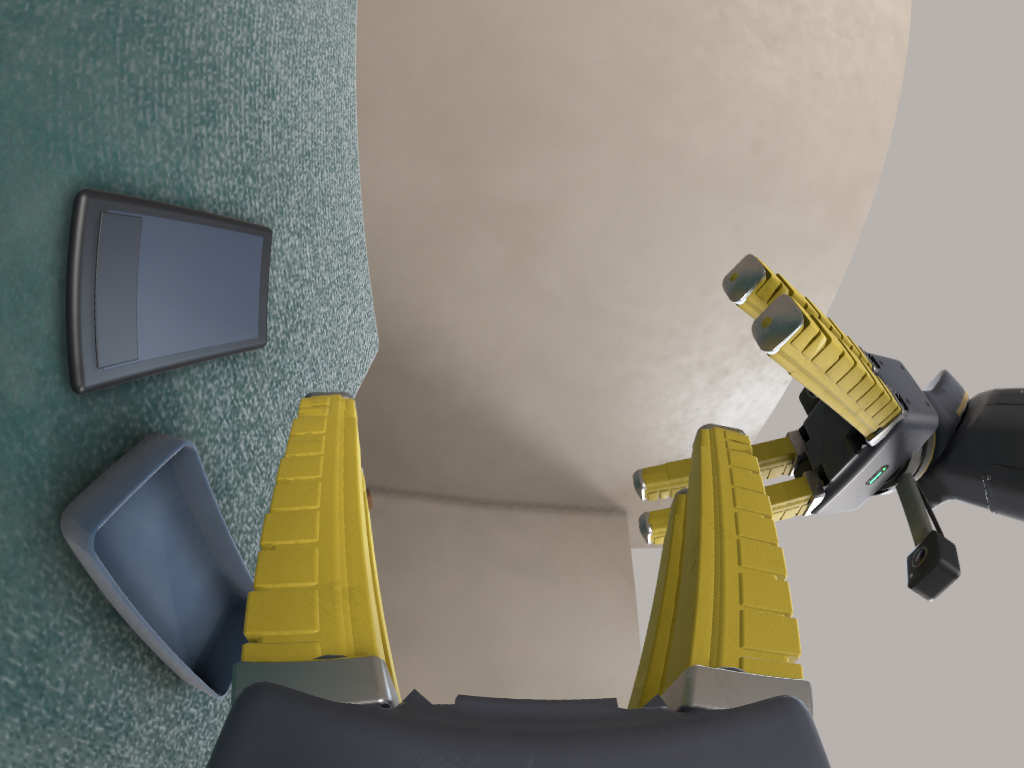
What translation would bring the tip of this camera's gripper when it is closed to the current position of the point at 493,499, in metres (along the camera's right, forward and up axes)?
(-0.085, 1.532, -0.474)

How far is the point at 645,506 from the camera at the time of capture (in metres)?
1.674

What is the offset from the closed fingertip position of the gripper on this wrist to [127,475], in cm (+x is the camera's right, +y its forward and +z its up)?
(-19.0, -2.0, -1.6)

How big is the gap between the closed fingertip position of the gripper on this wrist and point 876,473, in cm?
19.7

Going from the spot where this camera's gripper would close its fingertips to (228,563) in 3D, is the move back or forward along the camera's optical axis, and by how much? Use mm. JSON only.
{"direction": "forward", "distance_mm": 62}

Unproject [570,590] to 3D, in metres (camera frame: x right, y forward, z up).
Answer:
(0.230, 1.406, -0.811)

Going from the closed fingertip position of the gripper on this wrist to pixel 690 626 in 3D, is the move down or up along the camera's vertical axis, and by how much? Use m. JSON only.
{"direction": "down", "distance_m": 0.017}

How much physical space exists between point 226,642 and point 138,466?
0.157 metres

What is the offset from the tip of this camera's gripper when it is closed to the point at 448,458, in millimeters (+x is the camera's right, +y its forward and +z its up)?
(-250, 1357, -259)

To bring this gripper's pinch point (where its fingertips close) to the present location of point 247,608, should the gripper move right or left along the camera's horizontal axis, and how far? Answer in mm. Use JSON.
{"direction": "left", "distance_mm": 51}

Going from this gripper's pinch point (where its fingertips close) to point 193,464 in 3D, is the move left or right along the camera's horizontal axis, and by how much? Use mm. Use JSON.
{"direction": "left", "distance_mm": 184}

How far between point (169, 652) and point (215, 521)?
3.54 inches

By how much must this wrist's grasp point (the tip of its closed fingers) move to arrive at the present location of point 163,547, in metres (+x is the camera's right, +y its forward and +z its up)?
(-0.215, 0.016, -0.070)

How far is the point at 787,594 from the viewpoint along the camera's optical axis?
0.061 m

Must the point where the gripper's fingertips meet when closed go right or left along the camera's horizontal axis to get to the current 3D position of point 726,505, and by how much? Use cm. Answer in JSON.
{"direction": "right", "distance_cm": 5.1}

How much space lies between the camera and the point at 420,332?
1.123 meters

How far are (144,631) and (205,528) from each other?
8.8cm

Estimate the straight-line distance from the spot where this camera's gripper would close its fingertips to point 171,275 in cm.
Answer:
20.9

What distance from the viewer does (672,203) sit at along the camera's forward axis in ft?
2.724

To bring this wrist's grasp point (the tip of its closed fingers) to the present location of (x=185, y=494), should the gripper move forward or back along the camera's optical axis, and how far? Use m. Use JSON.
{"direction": "forward", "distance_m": 0.037}
